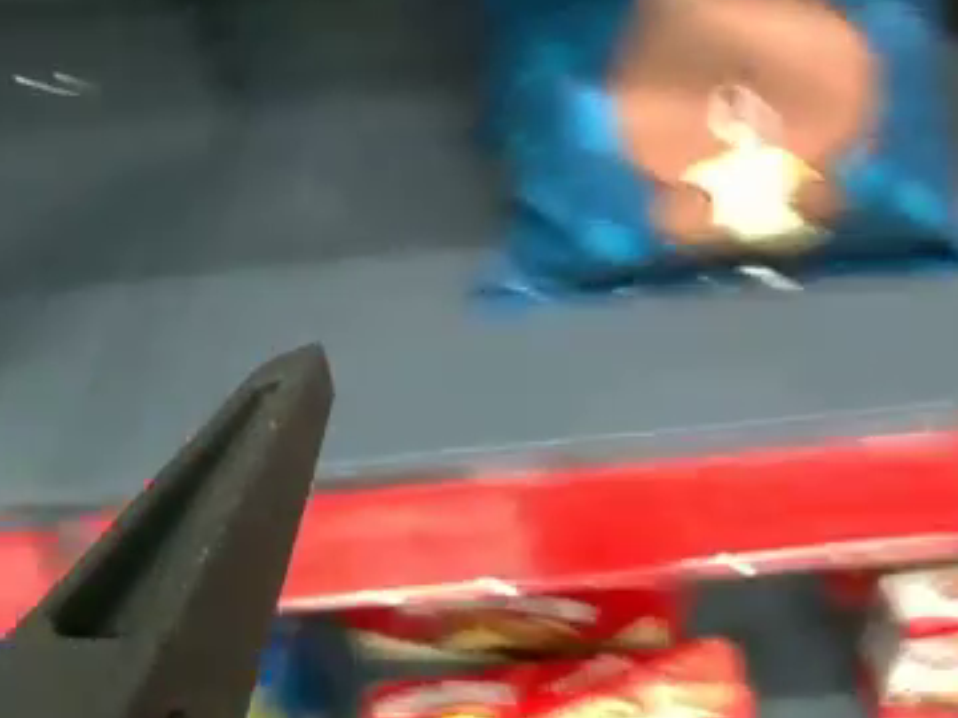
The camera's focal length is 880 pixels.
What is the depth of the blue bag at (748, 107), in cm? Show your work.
Real size: about 17.2 cm
Edges: (488, 112), (943, 105)
Size in pixels = sqrt((943 - 488)^2 + (112 - 105)^2) = 455 px
Depth = focal length * real size / size in pixels = 880 * 17.2 / 455 = 33.3 cm
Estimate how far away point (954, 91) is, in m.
0.469
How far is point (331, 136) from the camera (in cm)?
46.8
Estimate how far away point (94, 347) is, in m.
0.357
